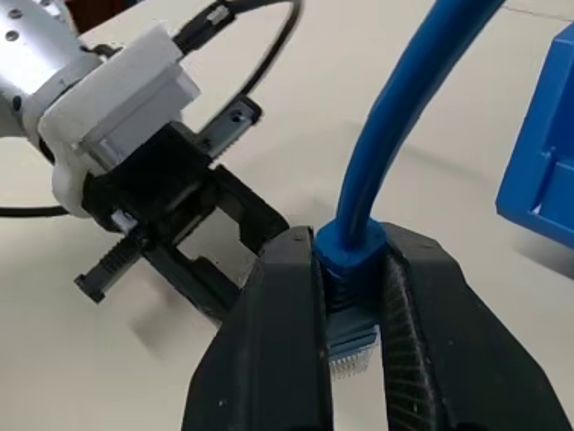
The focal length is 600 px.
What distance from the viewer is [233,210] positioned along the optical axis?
10.22 inches

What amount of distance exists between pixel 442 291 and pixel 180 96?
0.147 meters

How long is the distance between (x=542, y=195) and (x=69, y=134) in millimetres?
157

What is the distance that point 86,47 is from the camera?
26.5cm

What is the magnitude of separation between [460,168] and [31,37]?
20.2 centimetres

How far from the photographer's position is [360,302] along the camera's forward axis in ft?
0.300

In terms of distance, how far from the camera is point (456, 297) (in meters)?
0.074

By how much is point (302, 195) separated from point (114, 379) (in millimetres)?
126

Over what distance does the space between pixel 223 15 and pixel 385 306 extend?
180 mm

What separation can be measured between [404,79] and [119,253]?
0.659 ft

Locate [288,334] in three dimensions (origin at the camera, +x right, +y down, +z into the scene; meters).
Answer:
(0.000, 0.013, 0.068)

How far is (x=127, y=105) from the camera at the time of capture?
0.192 meters

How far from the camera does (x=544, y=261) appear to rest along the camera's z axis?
0.229 metres

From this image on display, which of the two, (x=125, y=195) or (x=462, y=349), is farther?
(x=125, y=195)

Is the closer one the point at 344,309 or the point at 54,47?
the point at 344,309

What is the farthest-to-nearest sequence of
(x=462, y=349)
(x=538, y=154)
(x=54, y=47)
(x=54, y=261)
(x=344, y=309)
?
(x=54, y=261), (x=54, y=47), (x=538, y=154), (x=344, y=309), (x=462, y=349)

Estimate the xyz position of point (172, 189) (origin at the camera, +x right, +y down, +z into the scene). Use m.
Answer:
(-0.045, -0.010, 0.235)

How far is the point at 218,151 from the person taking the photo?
246mm

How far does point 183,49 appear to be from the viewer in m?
0.228

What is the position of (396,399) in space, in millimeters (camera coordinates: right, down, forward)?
(14, 23, 75)

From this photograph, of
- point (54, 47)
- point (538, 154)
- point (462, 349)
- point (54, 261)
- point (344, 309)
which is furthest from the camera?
point (54, 261)

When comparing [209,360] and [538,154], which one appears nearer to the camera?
[209,360]

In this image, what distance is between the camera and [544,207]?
0.660 feet
